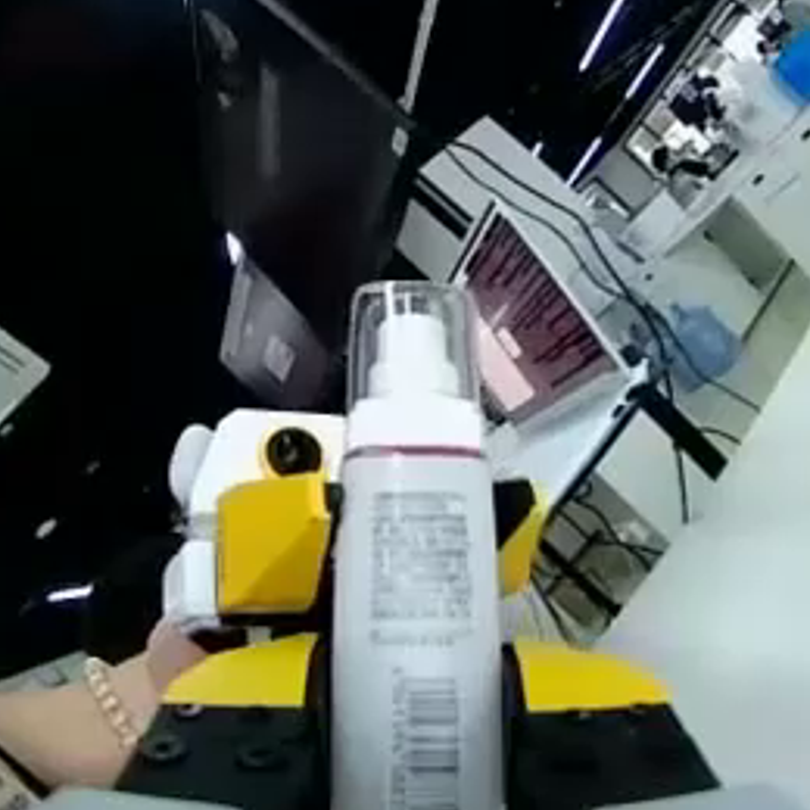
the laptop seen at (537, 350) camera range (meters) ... 0.78
